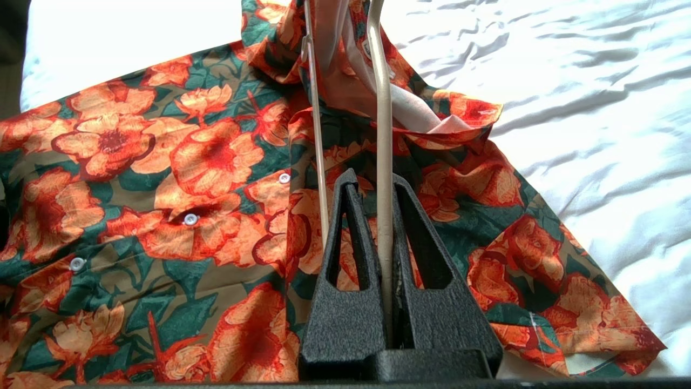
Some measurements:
Operator: The spot at pixel (243, 249) and the spot at pixel (28, 290): distance?
[A] 407 millimeters [B] 843 millimeters [C] 1746 millimeters [D] 196 millimeters
Robot: D
Operator: Work out whether the spot at pixel (28, 290) or the spot at pixel (293, 64) is the more distant one.
[A] the spot at pixel (293, 64) [B] the spot at pixel (28, 290)
Robot: A
Operator: Length of the straight line joining the spot at pixel (184, 76) and the spot at pixel (51, 173)?
[A] 500 millimeters [B] 813 millimeters [C] 189 millimeters [D] 307 millimeters
Robot: C
Operator: For the spot at pixel (184, 76) and the spot at pixel (243, 249), whose distance to the camera is larger?
[A] the spot at pixel (243, 249) [B] the spot at pixel (184, 76)
Robot: B
Operator: If I'm looking through this camera, how far away is the spot at pixel (582, 72)?
[A] 479 millimeters [B] 255 millimeters
Robot: A
Operator: For this image, determine the depth of the spot at pixel (537, 277).
[A] 147 millimeters [B] 320 millimeters
Robot: B
Operator: The spot at pixel (51, 173) is less than 670 millimeters from camera, true?
[A] Yes [B] No
Robot: A
